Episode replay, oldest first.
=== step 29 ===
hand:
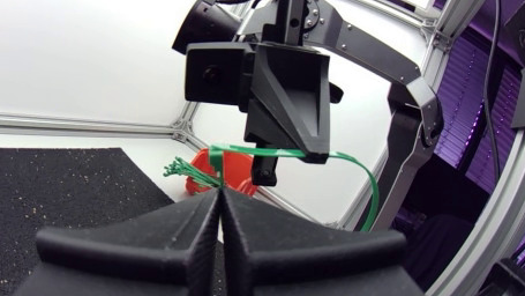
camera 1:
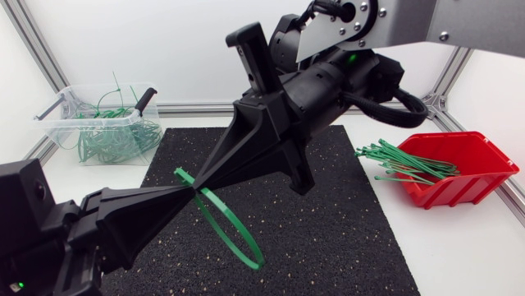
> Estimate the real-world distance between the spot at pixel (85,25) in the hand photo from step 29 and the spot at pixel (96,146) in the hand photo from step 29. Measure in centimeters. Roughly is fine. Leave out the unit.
32
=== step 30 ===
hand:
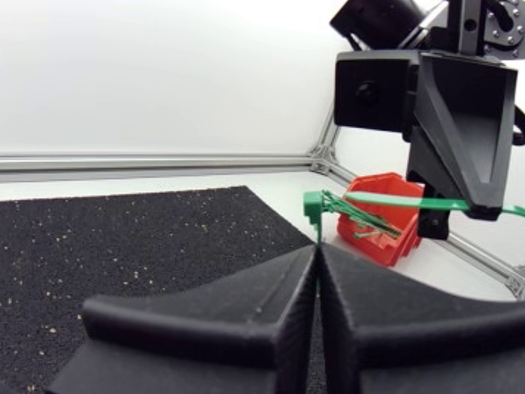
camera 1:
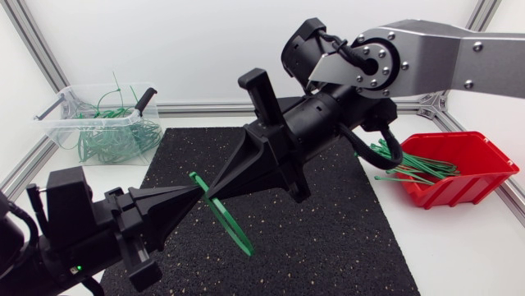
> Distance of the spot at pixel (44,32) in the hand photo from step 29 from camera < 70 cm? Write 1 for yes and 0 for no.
1
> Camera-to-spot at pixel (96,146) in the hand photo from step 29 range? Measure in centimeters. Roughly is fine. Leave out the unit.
61
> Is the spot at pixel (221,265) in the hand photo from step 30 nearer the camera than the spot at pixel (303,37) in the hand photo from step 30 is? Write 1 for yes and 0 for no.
1
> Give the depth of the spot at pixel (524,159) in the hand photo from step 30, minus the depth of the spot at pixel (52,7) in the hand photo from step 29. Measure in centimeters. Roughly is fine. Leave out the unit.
22
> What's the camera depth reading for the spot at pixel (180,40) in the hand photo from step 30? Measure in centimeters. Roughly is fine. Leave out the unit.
59
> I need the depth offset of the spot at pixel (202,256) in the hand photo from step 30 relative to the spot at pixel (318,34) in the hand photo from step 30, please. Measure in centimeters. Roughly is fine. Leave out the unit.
-32
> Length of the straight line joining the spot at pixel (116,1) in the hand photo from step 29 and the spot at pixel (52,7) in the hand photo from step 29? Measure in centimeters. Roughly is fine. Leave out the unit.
18
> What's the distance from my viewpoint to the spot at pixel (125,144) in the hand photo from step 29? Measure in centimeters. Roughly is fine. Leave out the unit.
71
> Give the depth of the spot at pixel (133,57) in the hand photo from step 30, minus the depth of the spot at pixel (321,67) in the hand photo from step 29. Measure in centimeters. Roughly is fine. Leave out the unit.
39
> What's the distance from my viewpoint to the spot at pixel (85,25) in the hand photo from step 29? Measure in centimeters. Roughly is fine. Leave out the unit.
48
